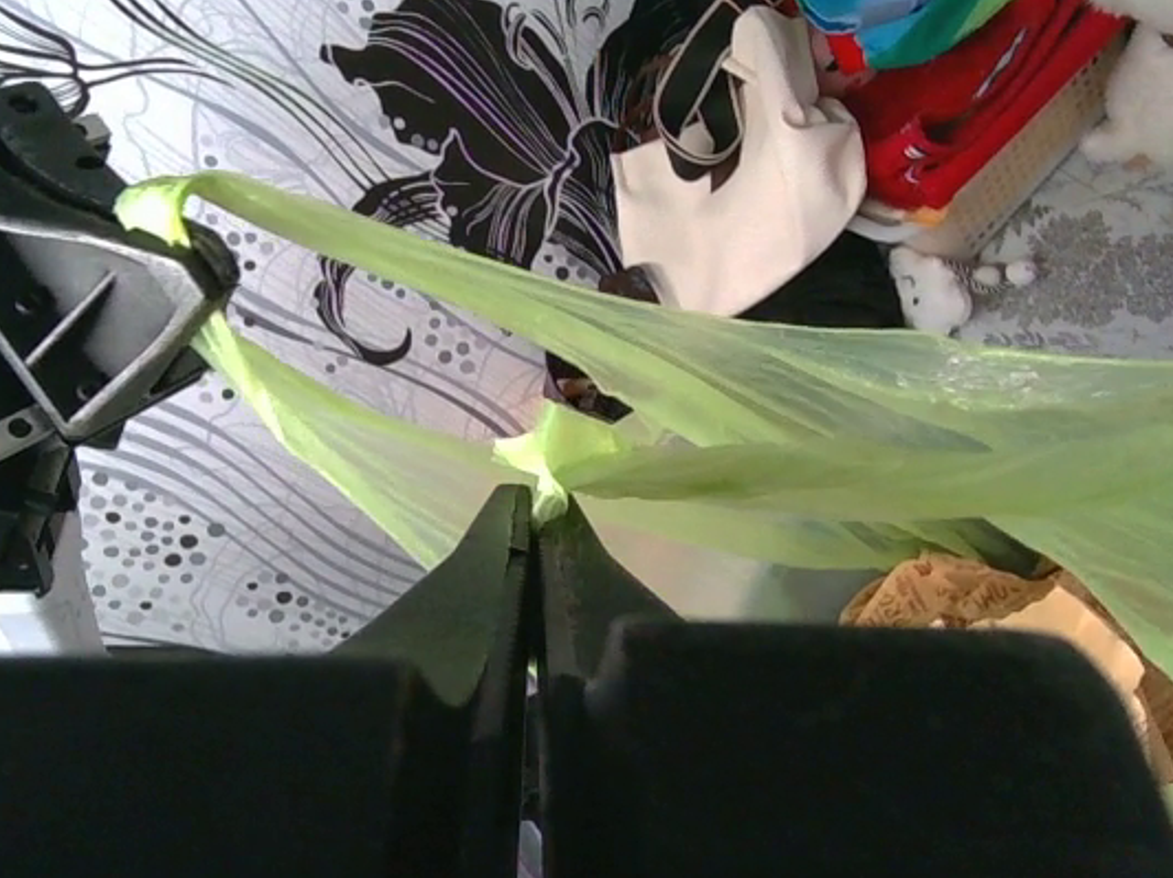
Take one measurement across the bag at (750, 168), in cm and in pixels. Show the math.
Physical size ≈ 23.4 cm
Endpoints: (651, 280), (818, 92)
Apparent size = √((818 - 651)² + (280 - 92)²) = 251 px
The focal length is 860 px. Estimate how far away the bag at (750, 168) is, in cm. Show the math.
Depth = focal length × physical size / apparent size = 860 × 23.4 / 251 = 80.2 cm
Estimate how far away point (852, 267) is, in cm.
71.3
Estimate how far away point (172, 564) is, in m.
0.817
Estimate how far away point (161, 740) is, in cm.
3.2
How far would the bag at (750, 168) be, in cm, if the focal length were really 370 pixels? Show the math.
Depth = focal length × physical size / apparent size = 370 × 23.4 / 251 = 34.5 cm
